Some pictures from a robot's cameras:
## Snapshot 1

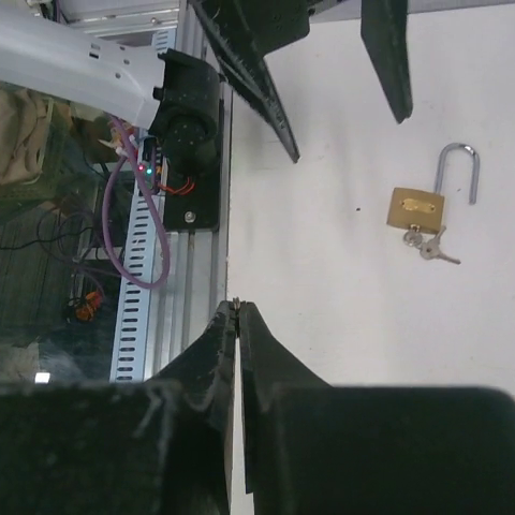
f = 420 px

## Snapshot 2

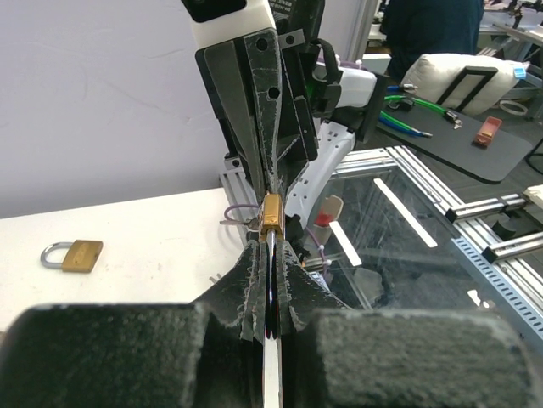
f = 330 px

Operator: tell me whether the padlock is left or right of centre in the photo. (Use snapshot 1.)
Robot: right
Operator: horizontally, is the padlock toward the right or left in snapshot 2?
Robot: left
